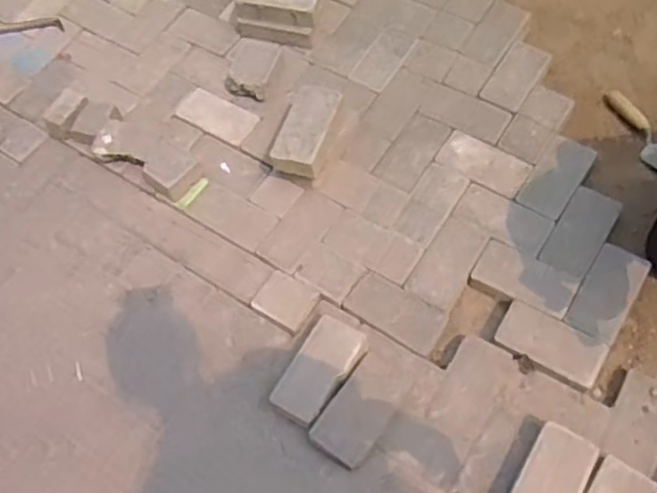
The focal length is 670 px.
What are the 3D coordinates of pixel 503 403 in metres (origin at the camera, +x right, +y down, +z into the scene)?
(0.332, 0.296, 1.272)

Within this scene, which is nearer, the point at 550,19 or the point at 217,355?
the point at 217,355

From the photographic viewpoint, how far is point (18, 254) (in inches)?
57.81

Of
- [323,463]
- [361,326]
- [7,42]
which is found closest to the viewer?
[323,463]

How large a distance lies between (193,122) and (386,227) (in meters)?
0.527

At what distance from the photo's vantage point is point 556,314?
4.344 feet

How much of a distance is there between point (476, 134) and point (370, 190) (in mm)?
275

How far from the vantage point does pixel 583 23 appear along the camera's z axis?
1611 mm

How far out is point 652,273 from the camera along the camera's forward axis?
1.355 metres

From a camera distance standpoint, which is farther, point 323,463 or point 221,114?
point 221,114

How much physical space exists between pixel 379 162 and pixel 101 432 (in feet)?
2.624

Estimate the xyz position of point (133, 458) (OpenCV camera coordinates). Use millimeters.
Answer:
(-361, 393, 1247)

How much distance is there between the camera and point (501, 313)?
1.356m

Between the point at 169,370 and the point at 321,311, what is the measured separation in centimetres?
32.3

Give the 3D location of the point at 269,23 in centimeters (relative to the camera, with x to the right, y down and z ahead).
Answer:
(-14.5, -54.2, 163.8)

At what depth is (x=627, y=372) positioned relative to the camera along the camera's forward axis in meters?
1.298

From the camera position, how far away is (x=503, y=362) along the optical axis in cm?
130.8

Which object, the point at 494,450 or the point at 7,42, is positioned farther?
the point at 7,42

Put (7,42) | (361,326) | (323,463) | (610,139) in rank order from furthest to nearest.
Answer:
(7,42) > (610,139) > (361,326) > (323,463)

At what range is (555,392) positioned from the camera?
1.272 m

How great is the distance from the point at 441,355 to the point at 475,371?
7.1cm

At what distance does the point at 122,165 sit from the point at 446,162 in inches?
28.99

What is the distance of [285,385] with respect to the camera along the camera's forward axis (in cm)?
125.1
